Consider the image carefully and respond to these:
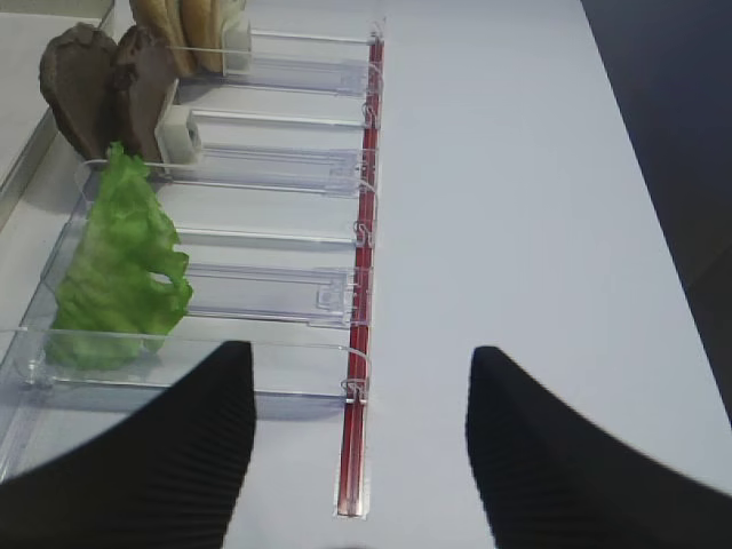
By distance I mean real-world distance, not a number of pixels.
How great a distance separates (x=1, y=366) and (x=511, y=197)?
1.075ft

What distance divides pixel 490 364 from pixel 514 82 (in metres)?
0.417

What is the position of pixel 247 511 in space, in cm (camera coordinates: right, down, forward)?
(-5.7, 11.9, 26.4)

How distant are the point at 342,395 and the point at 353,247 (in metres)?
0.101

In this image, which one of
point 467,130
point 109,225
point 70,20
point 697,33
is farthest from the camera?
point 697,33

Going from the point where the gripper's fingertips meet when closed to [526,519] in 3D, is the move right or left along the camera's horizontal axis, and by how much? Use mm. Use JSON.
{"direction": "right", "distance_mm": 24}

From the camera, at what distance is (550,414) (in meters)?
0.088

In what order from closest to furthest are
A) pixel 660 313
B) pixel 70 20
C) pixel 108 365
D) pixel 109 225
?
pixel 109 225 → pixel 108 365 → pixel 660 313 → pixel 70 20

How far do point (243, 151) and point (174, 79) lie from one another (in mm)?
65

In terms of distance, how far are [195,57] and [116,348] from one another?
0.228 meters

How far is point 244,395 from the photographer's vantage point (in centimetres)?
11.0

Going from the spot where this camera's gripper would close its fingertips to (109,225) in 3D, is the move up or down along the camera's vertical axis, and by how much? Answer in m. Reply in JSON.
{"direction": "up", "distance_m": 0.040}

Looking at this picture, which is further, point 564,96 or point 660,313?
point 564,96

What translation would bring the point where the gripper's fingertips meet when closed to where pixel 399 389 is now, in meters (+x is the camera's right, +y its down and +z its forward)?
(0.017, 0.047, 0.182)

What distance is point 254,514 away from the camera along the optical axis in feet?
0.864

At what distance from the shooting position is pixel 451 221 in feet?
1.245

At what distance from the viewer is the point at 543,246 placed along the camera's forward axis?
0.371 metres

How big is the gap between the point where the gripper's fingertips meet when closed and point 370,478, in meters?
0.174

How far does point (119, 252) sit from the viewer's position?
26.8 cm

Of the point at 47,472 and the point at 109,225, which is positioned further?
the point at 109,225

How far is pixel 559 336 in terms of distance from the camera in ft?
1.086

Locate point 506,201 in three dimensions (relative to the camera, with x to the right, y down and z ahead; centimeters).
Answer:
(9.6, -3.9, 39.3)

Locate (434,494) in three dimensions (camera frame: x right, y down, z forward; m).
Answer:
(0.032, 0.116, 0.274)

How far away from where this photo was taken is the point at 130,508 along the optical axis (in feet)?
0.200

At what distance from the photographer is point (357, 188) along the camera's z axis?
1.291ft

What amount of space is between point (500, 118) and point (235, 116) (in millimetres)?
209

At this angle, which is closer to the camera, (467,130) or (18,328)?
(18,328)
